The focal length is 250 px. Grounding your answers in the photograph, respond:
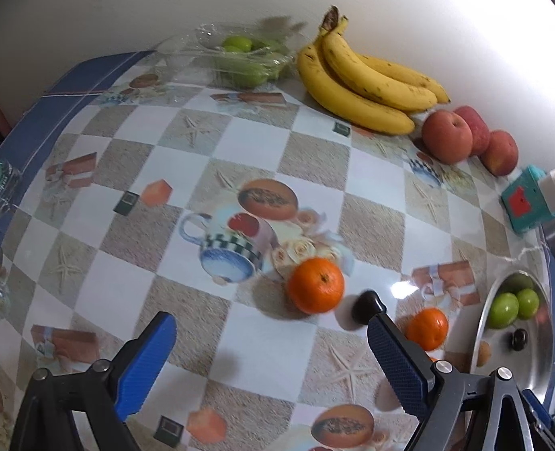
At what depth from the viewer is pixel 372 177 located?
9.25 inches

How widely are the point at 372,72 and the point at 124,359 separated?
0.324m

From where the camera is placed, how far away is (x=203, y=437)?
0.403 ft

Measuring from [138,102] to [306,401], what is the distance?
0.375 meters

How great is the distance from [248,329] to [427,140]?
0.299 metres

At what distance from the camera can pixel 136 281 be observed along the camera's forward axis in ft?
0.560

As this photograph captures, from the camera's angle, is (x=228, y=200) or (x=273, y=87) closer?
(x=228, y=200)

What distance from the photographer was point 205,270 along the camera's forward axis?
182 millimetres

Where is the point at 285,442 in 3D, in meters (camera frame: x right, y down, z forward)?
(0.008, 0.156, 0.128)

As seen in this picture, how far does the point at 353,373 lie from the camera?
0.156 metres

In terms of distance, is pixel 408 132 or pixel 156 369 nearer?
pixel 156 369

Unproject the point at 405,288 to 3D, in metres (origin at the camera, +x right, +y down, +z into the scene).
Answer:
(0.112, 0.053, 0.190)

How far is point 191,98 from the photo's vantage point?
270 millimetres

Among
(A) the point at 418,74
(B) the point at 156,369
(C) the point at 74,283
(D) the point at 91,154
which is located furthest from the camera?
(A) the point at 418,74

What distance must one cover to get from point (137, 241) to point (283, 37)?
35.7 cm

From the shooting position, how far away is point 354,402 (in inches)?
5.73

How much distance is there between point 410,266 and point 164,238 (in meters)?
0.215

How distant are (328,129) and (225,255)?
0.588ft

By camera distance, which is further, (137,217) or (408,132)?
(408,132)

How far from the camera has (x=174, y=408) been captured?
13.1cm

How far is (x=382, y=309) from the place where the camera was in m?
0.163

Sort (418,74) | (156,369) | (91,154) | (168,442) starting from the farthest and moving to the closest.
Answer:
(418,74) > (91,154) > (168,442) > (156,369)

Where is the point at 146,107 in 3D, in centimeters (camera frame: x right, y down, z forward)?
(-16.4, -15.3, 25.6)
